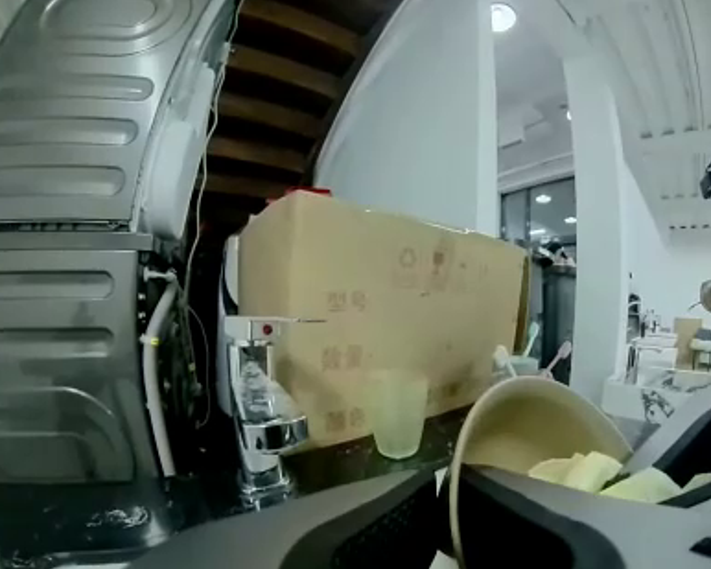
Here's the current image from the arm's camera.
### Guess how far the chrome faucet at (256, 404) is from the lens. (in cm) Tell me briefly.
Along the camera's viewing axis, the chrome faucet at (256, 404) is 19.7 cm out.

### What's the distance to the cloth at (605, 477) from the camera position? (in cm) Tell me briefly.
The distance from the camera to the cloth at (605, 477) is 6.4 cm.

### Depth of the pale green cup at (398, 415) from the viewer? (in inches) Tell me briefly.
The pale green cup at (398, 415) appears at a camera distance of 11.9 in.

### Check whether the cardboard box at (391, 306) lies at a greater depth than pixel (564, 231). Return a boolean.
false

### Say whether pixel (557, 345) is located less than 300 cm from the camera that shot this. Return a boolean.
true

